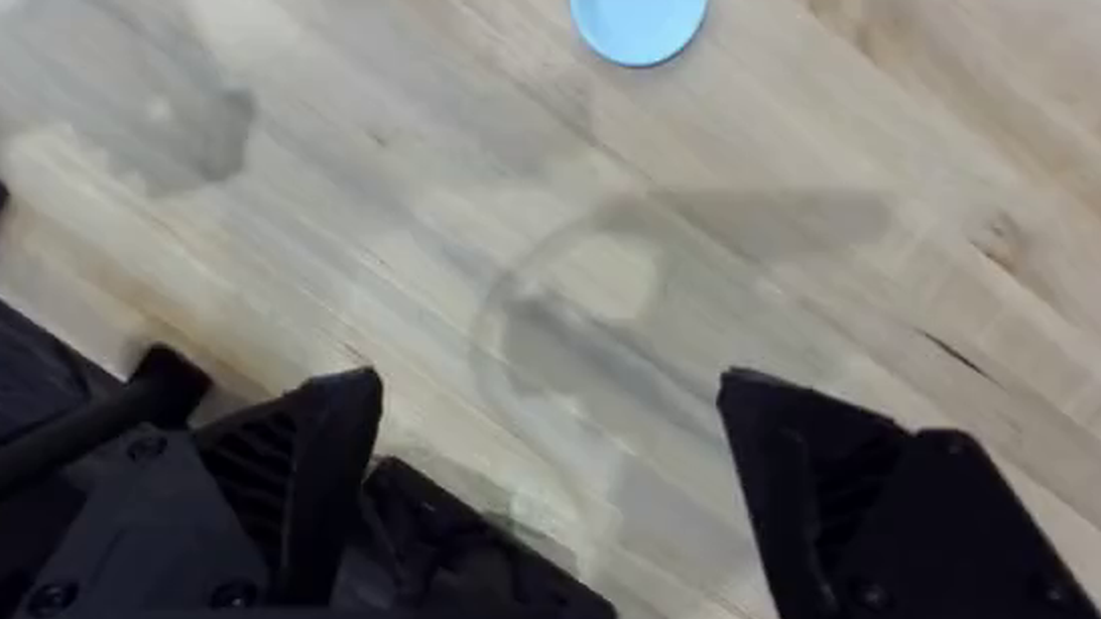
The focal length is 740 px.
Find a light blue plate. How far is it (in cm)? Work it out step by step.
Location: (640, 17)
Endpoints: (575, 27), (698, 27)
Size in the image = 698 - 575 = 123 px
True size ≈ 7.1 cm
Distance from the camera = focal length * true size / size in the image = 740 * 7.1 / 123 = 42.7 cm
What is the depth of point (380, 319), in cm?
49.1
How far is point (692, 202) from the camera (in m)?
0.46
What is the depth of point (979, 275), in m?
0.46
